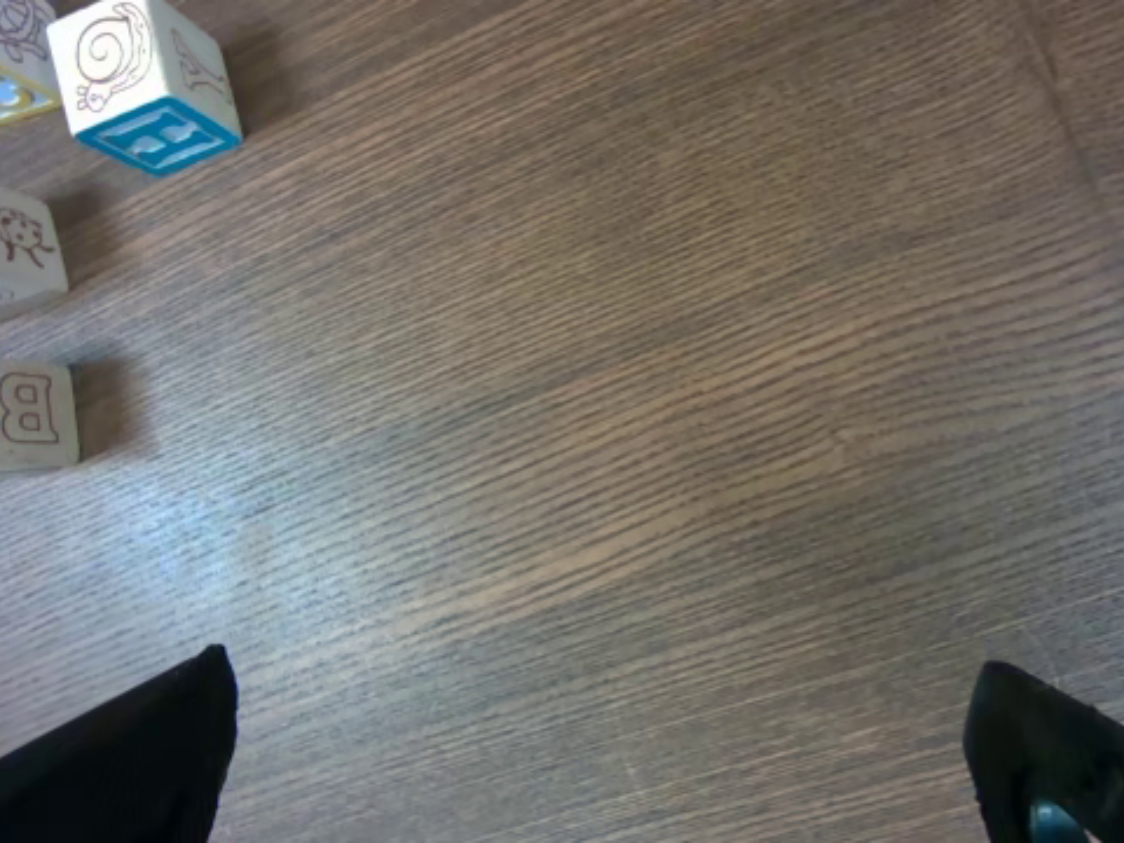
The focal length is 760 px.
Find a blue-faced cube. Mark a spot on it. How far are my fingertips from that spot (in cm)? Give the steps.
Where the fingertips would meet: pixel (600, 697), depth ≈ 9.5 cm
Blue-faced cube: pixel (144, 78), depth ≈ 18.8 cm
Forward = object depth − fingertip depth = 18.8 − 9.5 = 9.3 cm
Right of the fingertips ≈ -11.4 cm
Down from the fingertips ≈ -12.0 cm
Straight-line distance = √(forward² + right² + down²) = √(9.3² + (-11.4)² + (-12.0)²) = 19.0 cm
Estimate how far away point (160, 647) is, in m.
0.212
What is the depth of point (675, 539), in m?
0.191
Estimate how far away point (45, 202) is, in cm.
22.5
